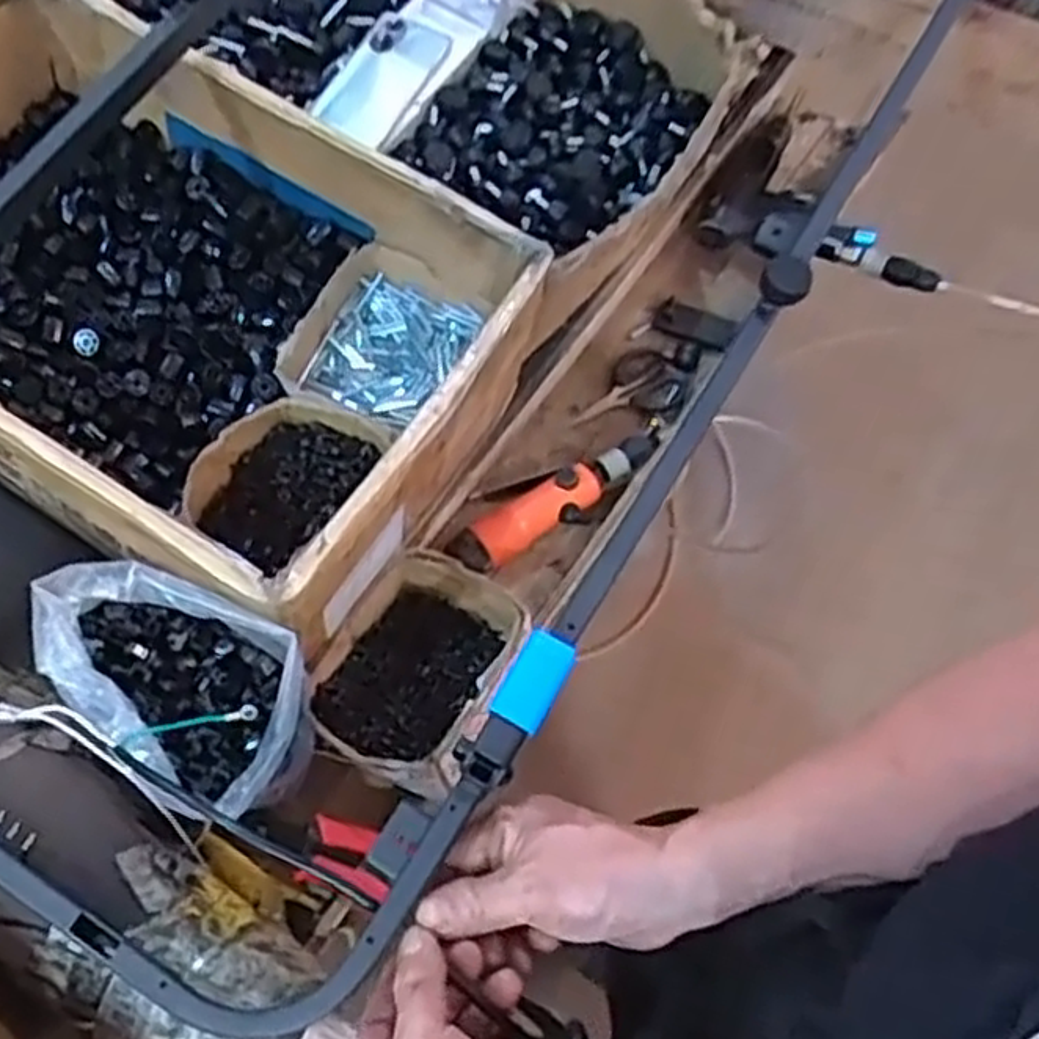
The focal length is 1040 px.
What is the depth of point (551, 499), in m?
0.884
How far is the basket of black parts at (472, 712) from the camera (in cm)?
78.6
